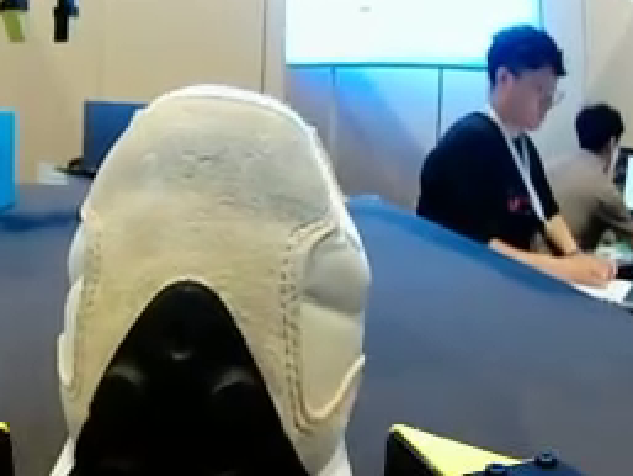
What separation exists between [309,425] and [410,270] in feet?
1.339

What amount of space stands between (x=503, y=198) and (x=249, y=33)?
142.7cm

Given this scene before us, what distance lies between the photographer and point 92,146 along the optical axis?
1.668 metres

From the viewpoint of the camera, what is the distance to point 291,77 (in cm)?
226.0

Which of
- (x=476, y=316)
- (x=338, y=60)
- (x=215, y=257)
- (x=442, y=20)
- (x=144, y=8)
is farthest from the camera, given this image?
(x=144, y=8)

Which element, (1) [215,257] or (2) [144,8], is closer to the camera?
(1) [215,257]

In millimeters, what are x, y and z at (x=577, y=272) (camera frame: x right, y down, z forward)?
(697, 88, 1254)

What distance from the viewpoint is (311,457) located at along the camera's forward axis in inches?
4.20

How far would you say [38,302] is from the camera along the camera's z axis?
30.6 centimetres

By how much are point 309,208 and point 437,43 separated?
188.6 centimetres

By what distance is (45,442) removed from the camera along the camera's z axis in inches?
6.42

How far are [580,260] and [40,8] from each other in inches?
103.52

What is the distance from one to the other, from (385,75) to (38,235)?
1995 millimetres

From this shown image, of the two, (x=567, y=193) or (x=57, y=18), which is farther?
(x=567, y=193)

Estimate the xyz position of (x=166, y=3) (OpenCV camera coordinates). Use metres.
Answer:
(-0.665, -1.109, 2.204)

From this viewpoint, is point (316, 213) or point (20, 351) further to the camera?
point (20, 351)

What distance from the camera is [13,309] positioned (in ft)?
0.936

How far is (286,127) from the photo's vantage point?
10.1 cm

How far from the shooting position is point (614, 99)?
2.409 metres

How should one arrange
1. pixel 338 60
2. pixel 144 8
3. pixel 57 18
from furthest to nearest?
1. pixel 144 8
2. pixel 338 60
3. pixel 57 18

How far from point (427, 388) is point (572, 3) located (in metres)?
2.642

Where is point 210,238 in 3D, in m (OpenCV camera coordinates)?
(-0.019, 0.000, 0.094)

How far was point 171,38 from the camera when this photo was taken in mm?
2238
